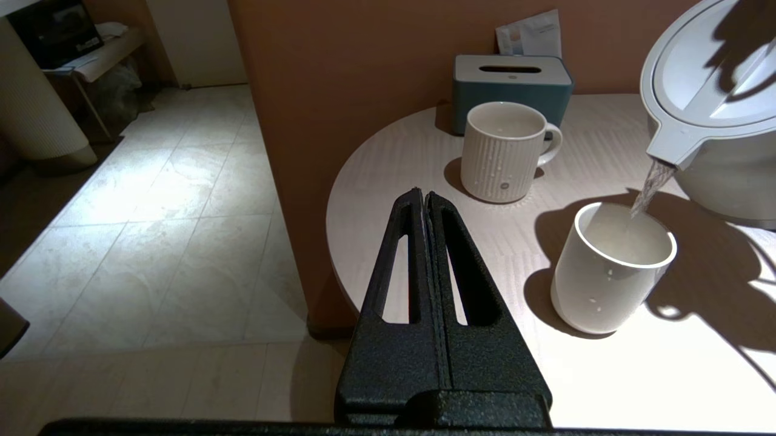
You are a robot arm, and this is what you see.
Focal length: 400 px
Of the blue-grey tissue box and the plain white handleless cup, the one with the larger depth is the blue-grey tissue box.
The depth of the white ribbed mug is 438 millimetres.
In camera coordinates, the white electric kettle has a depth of 261 millimetres.
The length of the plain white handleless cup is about 112 millimetres.
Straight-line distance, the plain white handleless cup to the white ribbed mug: 193 millimetres.
